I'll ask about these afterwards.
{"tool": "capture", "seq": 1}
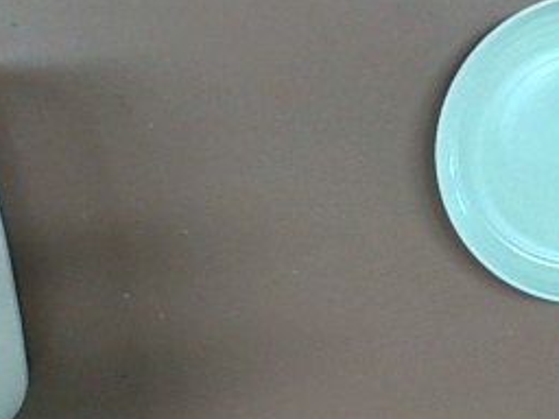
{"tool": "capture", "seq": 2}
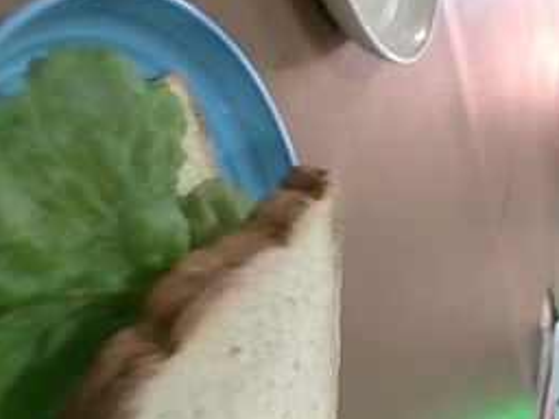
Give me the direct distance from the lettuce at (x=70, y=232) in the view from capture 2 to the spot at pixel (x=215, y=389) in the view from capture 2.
about 2.2 in

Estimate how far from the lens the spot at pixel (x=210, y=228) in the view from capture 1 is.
about 22.6 in

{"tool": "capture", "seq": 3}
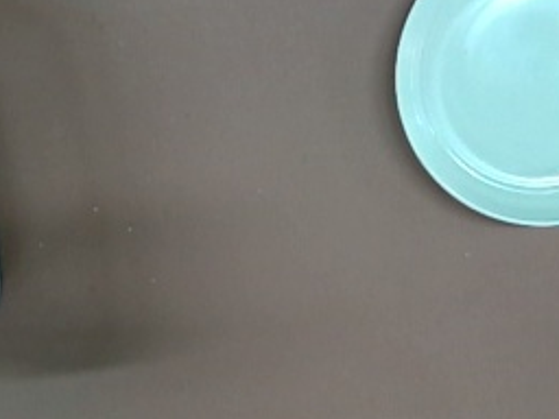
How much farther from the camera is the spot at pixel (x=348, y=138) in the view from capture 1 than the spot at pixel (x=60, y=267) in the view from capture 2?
12.9 in

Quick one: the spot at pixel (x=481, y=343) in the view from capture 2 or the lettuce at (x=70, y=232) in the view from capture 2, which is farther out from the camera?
the spot at pixel (x=481, y=343) in the view from capture 2

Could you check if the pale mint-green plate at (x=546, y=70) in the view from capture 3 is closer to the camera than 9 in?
no

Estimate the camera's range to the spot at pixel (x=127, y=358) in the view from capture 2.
about 8.3 in

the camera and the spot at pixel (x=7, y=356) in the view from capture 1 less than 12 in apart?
no

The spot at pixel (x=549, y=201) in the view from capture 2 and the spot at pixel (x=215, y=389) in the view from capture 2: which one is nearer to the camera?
the spot at pixel (x=215, y=389) in the view from capture 2

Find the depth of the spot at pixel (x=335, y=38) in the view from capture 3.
about 22.3 in

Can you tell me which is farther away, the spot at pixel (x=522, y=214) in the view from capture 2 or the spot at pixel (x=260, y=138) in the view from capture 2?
the spot at pixel (x=522, y=214) in the view from capture 2

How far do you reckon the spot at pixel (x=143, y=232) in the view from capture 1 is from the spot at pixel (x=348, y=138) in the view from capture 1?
about 6.0 in

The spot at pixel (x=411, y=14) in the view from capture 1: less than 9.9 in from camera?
no

